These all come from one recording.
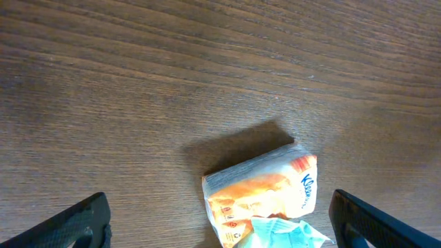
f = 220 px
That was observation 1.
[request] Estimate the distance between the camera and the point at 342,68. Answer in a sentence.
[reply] Measured from the camera, the point at 342,68 is 15.8 cm away.
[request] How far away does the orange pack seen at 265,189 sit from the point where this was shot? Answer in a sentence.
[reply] Seen from the camera, the orange pack seen at 265,189 lies at a depth of 13.8 cm.
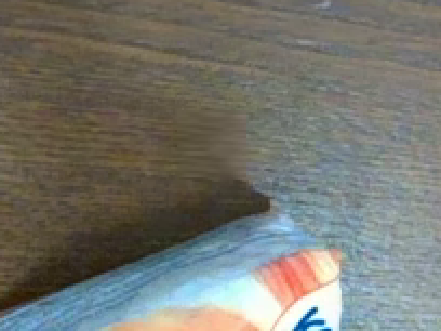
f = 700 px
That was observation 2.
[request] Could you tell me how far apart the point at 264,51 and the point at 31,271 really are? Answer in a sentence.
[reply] distance from the point at 264,51 to the point at 31,271 is roughly 7.0 cm
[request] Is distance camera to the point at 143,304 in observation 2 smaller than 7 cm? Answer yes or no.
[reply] No
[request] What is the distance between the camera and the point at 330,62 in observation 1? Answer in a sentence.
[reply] In camera coordinates, the point at 330,62 in observation 1 has a depth of 15.4 cm.
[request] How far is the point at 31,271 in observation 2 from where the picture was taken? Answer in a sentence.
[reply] The point at 31,271 in observation 2 has a depth from the camera of 14.9 cm.
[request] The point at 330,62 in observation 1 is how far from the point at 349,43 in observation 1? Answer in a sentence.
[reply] The distance separating the point at 349,43 in observation 1 and the point at 330,62 in observation 1 is roughly 1.8 cm.
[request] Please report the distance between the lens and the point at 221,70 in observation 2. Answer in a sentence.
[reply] As far as I can tell, the point at 221,70 in observation 2 is 15.6 cm from the camera.
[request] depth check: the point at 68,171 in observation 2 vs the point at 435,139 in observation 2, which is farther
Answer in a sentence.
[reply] Between the point at 68,171 in observation 2 and the point at 435,139 in observation 2, the greater distance from the camera belongs to the point at 435,139 in observation 2.
